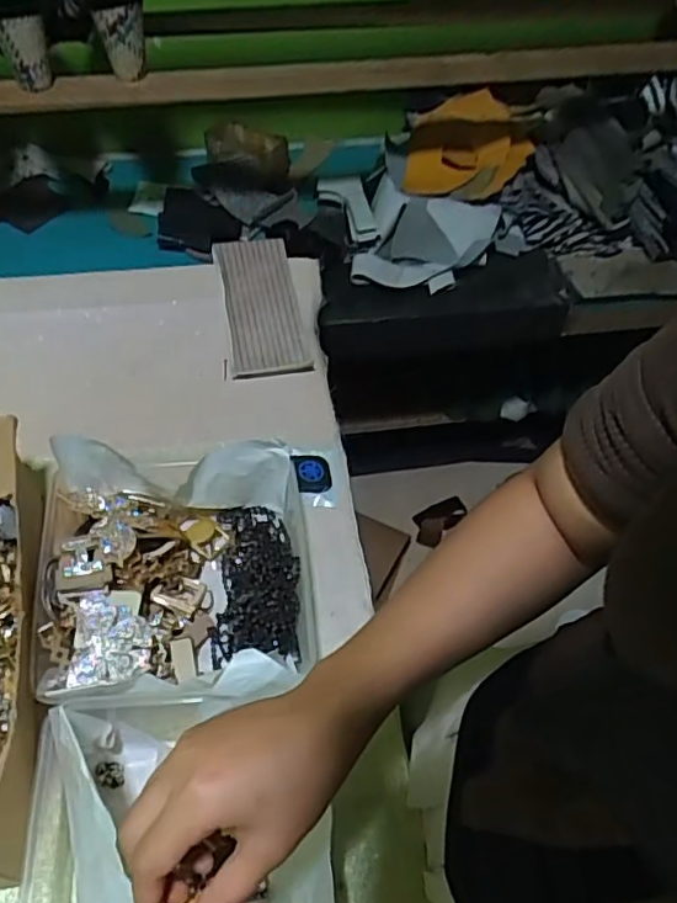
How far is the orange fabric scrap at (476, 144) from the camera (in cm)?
96.1
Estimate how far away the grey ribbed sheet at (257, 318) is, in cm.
73.0
